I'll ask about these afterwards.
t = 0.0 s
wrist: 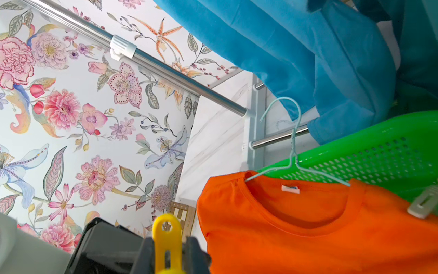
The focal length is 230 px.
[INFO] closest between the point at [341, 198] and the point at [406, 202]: The point at [406, 202]
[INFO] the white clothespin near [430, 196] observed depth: 0.307 m
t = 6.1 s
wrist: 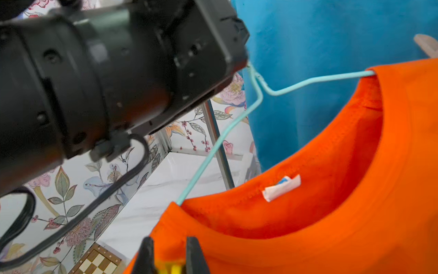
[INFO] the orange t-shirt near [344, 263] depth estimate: 0.168 m
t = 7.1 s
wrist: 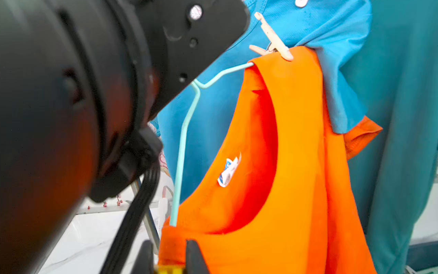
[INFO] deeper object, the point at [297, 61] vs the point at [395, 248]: The point at [395, 248]
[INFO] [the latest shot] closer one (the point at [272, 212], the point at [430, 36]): The point at [272, 212]
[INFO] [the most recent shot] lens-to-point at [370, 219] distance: 0.397 m
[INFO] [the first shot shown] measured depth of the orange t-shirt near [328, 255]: 0.347 m
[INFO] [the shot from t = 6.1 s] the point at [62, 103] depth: 0.065 m
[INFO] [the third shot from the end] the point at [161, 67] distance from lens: 0.469 m
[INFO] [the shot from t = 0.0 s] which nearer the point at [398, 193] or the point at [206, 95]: The point at [398, 193]
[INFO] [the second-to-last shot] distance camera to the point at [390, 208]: 0.177 m
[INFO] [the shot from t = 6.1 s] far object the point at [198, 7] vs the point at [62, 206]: The point at [62, 206]
